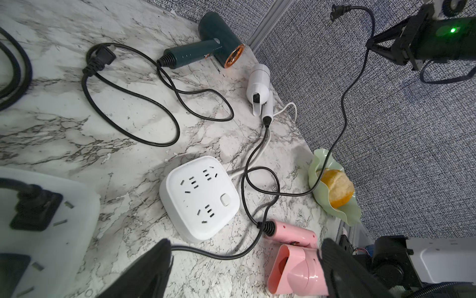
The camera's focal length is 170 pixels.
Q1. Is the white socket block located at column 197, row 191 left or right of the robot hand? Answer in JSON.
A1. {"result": "left"}

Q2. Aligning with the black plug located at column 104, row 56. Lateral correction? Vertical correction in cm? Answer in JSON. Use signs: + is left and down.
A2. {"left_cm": 18.9, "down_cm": -9.4}

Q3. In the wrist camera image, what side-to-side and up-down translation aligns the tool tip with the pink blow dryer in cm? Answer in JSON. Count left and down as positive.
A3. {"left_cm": -7.9, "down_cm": 17.6}

